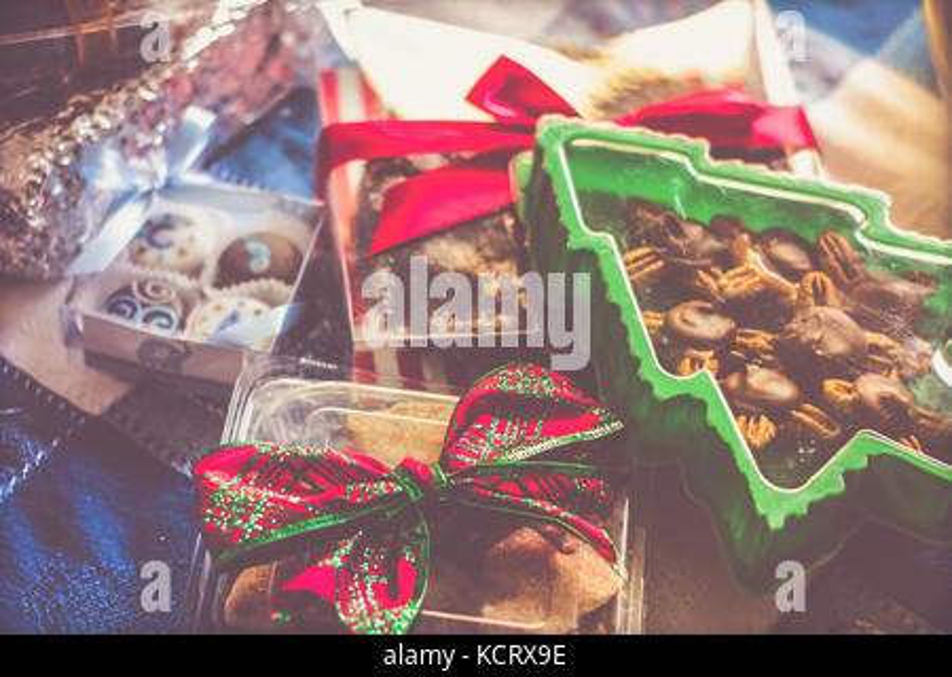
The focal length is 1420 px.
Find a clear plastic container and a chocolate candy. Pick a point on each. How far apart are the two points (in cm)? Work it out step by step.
Clear plastic container: pixel (464, 544), depth: about 51.6 cm
Chocolate candy: pixel (824, 339), depth: about 53.0 cm
Difference across the image: about 15.4 cm
Depth difference = 53.0 - 51.6 = 1.4 cm
Straight-line distance = sqrt(difference across the image^2 + depth difference^2) = sqrt(15.4^2 + 1.4^2) = 15.5 cm
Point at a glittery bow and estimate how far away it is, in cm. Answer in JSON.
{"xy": [407, 496], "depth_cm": 50.4}
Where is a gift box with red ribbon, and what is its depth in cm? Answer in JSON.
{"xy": [474, 214], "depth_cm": 60.5}
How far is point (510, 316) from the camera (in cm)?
57.9
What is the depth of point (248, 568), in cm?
50.2
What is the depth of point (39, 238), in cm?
61.5
